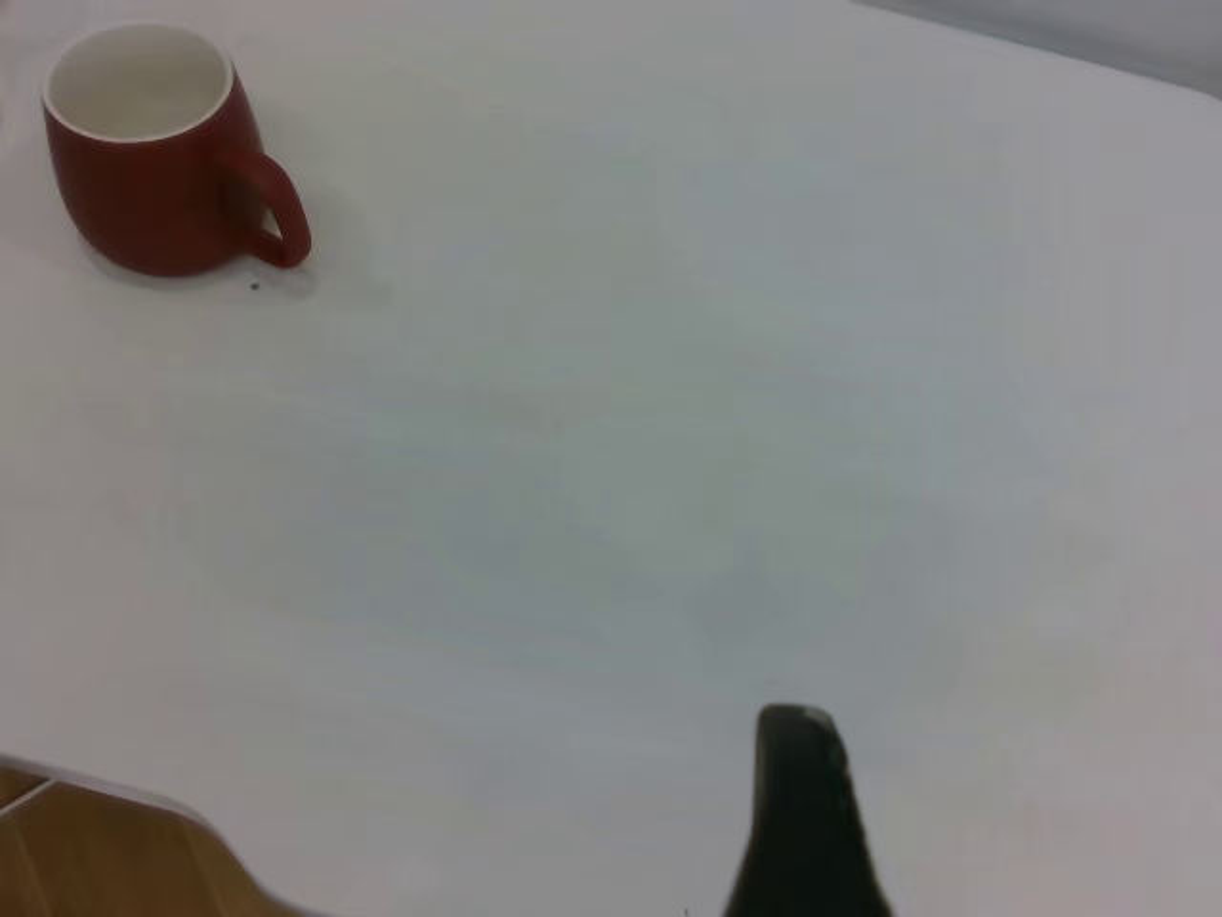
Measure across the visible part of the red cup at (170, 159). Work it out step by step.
Physical size: about 9.5 cm
Opposite edges: (67, 211), (254, 119)
Size in the image = sqrt((254 - 67)^2 + (211 - 119)^2) = 208 px
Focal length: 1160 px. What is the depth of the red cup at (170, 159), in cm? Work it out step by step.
Distance = focal length * physical size / size in the image = 1160 * 9.5 / 208 = 53.0 cm
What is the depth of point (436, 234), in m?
0.598
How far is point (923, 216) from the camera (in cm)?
63.5
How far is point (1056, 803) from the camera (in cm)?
47.4
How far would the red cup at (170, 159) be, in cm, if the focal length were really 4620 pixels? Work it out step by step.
Distance = focal length * physical size / size in the image = 4620 * 9.5 / 208 = 211.0 cm
